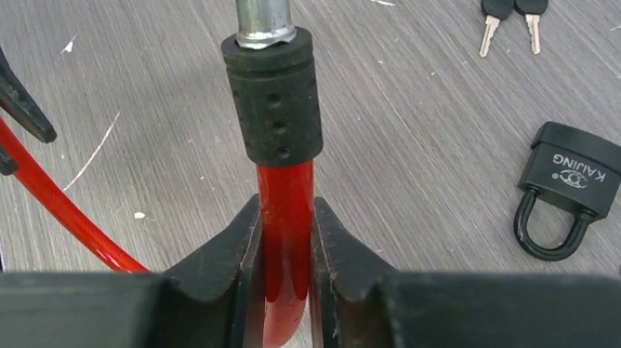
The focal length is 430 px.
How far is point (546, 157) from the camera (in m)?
0.281
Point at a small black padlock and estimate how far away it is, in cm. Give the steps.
Position in the image: (577, 170)
Edge pixels: (532, 254), (592, 134)
Span in the image = sqrt((592 - 532)^2 + (254 - 134)^2) = 134 px
Actual span ≈ 8.9 cm
Distance = focal length * actual span / span in the image = 430 * 8.9 / 134 = 28.6 cm
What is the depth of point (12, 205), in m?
0.350
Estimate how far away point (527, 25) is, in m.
0.343
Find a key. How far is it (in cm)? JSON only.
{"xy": [529, 3], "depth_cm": 34.3}
